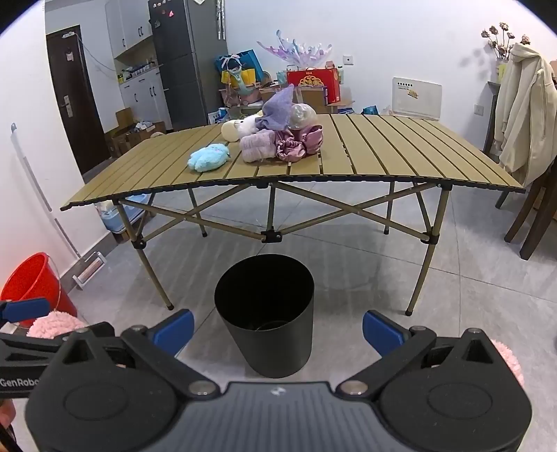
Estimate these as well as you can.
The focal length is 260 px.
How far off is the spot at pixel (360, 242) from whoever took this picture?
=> approximately 104.8 cm
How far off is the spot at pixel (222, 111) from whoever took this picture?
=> approximately 214.2 cm
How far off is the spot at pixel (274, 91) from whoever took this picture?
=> approximately 167.0 cm
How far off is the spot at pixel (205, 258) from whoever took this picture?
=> approximately 107.3 cm
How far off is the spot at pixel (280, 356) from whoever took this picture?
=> approximately 56.3 cm
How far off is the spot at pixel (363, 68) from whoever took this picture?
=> approximately 175.1 cm
